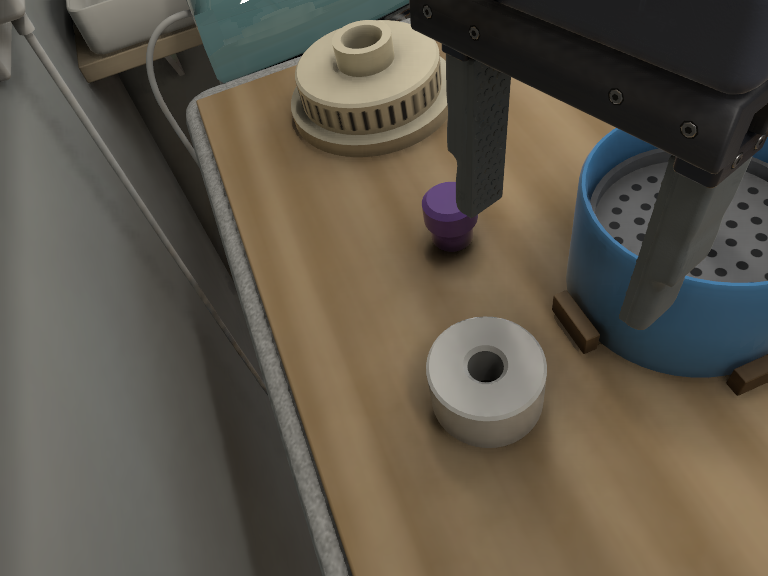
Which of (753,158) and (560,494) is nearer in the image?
(560,494)

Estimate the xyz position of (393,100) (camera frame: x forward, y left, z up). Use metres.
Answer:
(0.419, -0.006, 0.126)

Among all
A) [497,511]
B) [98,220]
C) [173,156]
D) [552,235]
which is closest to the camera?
[497,511]

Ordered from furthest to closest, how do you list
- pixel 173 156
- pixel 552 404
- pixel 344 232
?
pixel 173 156 → pixel 344 232 → pixel 552 404

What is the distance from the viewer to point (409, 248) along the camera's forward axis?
38.4 cm

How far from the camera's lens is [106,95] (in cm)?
72.4

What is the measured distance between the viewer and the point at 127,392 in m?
0.406

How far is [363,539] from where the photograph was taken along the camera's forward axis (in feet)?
0.931

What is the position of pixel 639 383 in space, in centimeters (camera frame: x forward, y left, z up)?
(30.9, -12.7, -4.7)

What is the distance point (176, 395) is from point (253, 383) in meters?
0.448

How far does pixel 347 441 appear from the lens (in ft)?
1.029

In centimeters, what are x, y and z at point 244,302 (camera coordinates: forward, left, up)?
(39.2, 8.8, -0.9)

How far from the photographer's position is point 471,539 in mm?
277

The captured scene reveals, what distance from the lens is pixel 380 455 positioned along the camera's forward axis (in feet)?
1.006

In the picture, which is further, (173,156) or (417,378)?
(173,156)

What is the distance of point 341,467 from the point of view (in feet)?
1.003

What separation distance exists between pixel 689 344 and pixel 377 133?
0.249 meters

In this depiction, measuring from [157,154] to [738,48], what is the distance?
906mm

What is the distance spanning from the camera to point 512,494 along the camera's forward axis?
28.6 centimetres

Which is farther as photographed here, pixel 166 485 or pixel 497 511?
pixel 166 485

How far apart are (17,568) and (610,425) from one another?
25.5cm

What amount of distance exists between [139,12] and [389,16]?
25.0 cm

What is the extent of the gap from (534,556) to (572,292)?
5.34 inches
